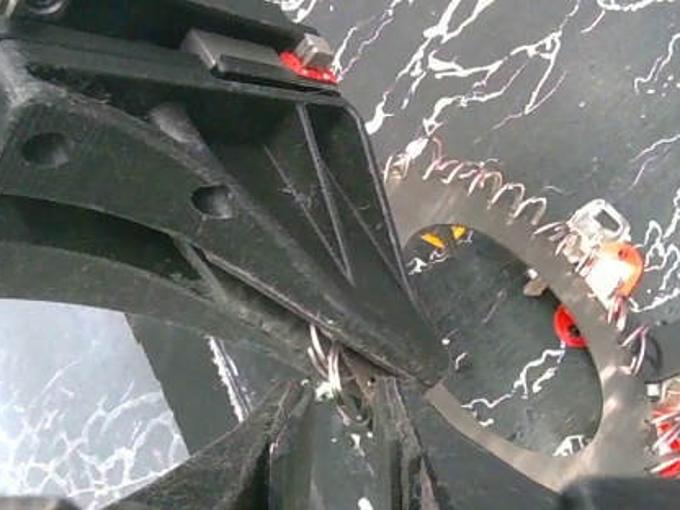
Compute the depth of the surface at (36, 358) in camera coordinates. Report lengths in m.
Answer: around 0.514m
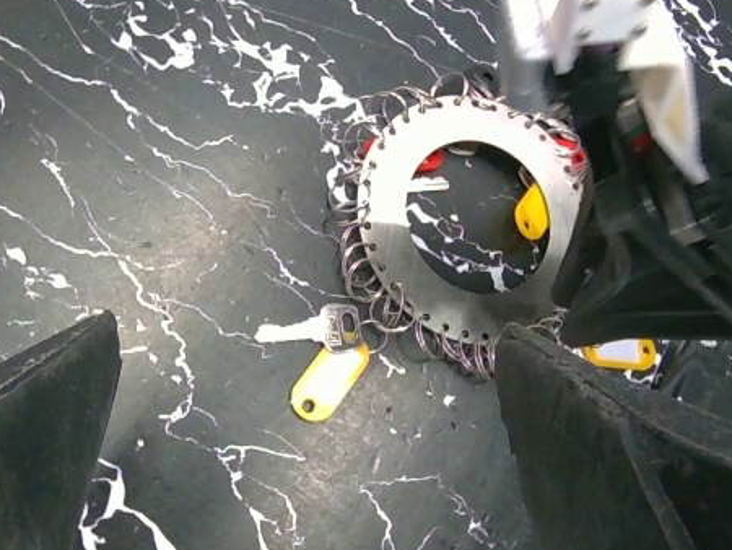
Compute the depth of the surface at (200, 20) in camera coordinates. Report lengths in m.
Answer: around 0.335m
